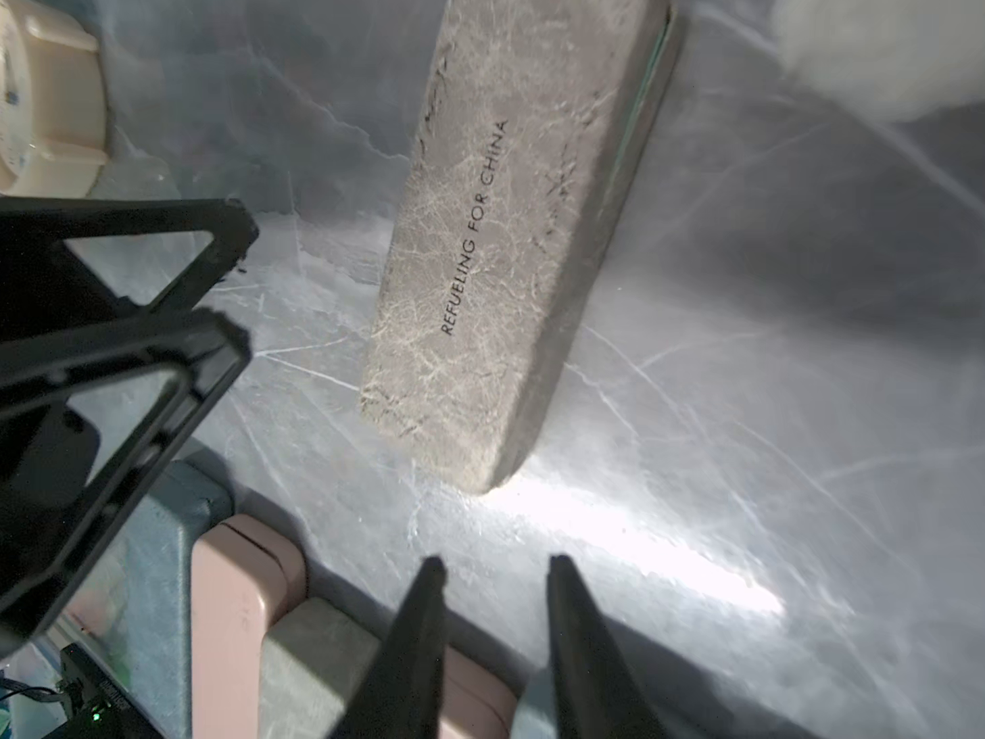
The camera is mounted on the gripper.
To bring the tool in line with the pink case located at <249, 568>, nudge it left.
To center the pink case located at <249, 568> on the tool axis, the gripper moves 5 inches left and 5 inches down.
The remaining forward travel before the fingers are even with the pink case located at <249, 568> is 4 inches.
